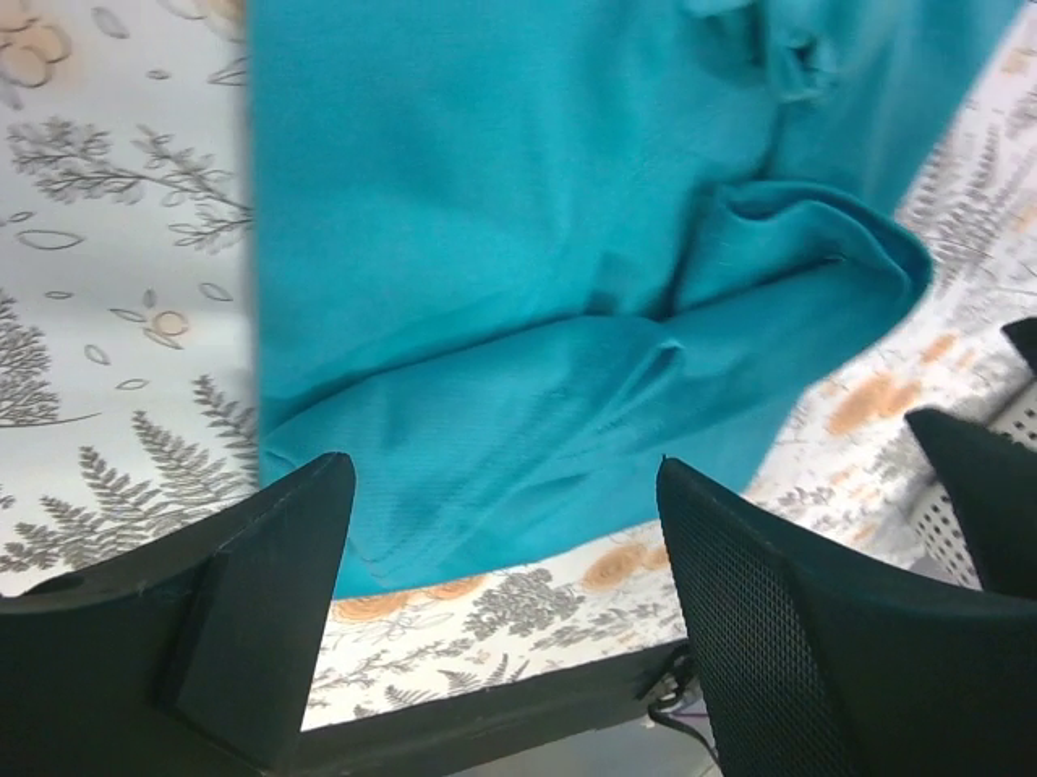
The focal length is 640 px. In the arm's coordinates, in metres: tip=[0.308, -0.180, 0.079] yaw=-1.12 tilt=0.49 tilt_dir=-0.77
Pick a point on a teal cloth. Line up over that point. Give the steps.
Teal cloth: at (538, 284)
Going straight down, the gripper lands at: (413, 336)
Gap right in the picture ~ 0.040 m
Gap up in the picture ~ 0.009 m
Picture right, in the arm's axes = (cos(yaw), sin(yaw)) = (cos(-1.12), sin(-1.12)) = (0.436, -0.900)
Picture up, in the arm's axes = (-sin(yaw), cos(yaw)) = (0.900, 0.436)
Move = gap right * picture right + gap up * picture up = 0.040 * (0.436, -0.900) + 0.009 * (0.900, 0.436) = (0.026, -0.032) m
Goal = tip + move = (0.308, -0.180) + (0.026, -0.032) = (0.334, -0.212) m
Distance to move = sqrt(0.026**2 + (-0.032)**2) = 0.041 m
Lined up before moving (within 0.02 m)? 0.041 >= 0.02, so no
